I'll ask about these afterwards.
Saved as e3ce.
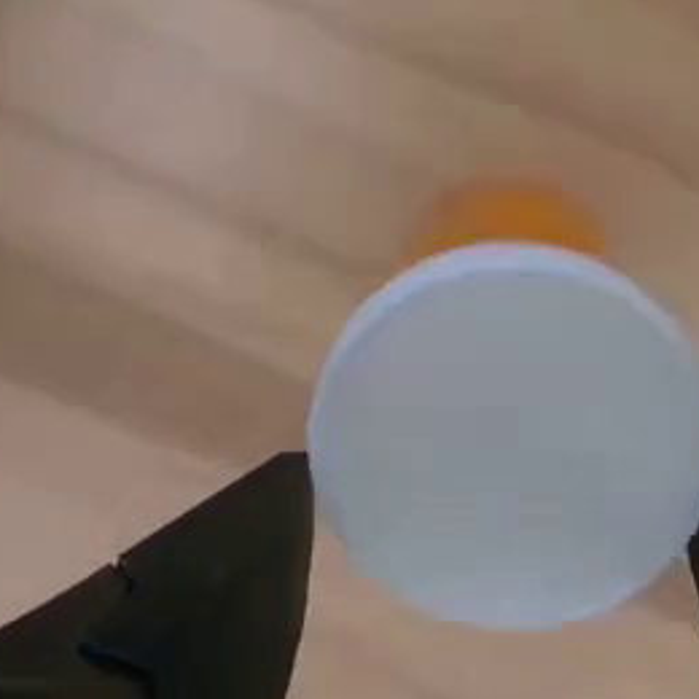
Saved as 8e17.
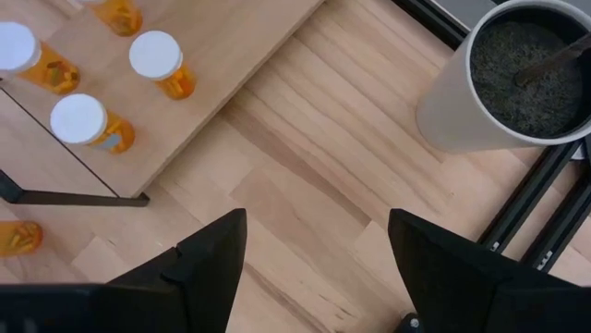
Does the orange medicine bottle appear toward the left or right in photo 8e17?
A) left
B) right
A
